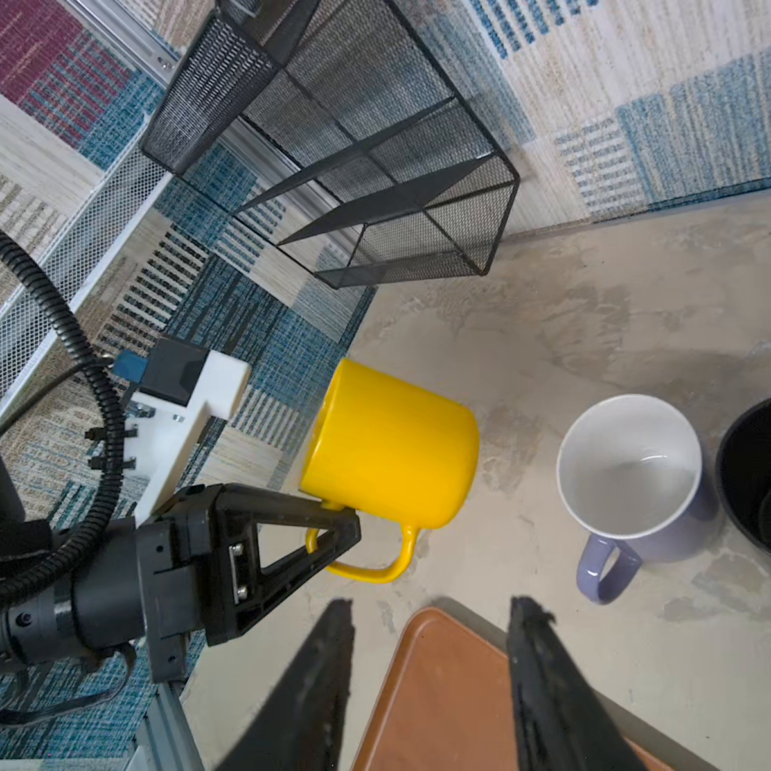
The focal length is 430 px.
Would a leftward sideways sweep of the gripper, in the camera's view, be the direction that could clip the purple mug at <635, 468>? no
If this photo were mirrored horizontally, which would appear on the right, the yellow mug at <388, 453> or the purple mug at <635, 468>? the yellow mug
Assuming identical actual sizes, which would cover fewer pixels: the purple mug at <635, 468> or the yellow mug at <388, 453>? the purple mug
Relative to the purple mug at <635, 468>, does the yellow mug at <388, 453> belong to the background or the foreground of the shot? the foreground
